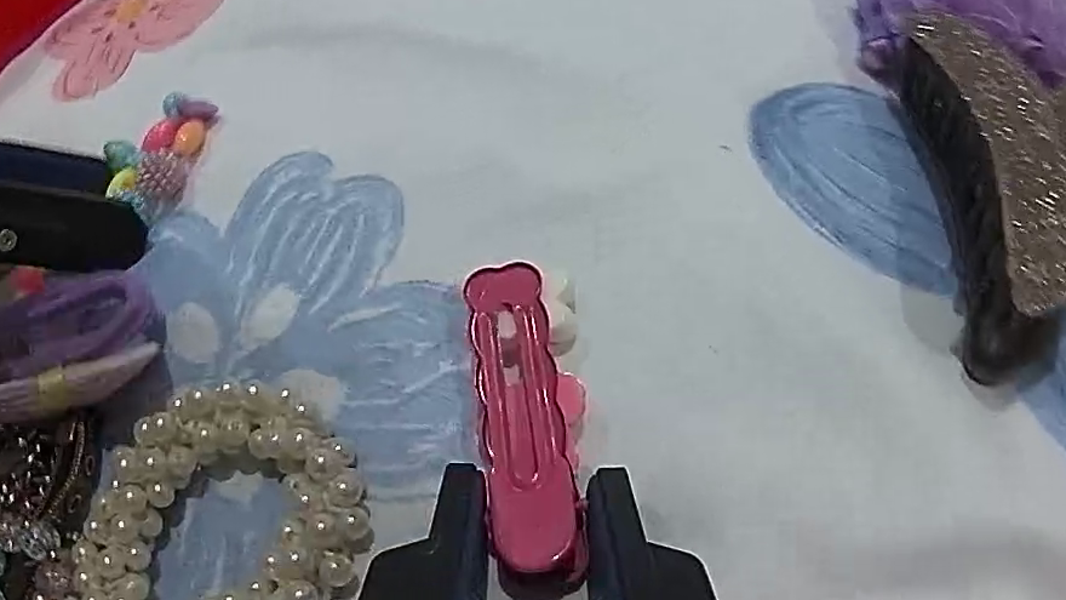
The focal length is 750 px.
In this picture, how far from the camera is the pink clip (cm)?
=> Approx. 12.5 cm
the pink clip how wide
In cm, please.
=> Approx. 1.4 cm
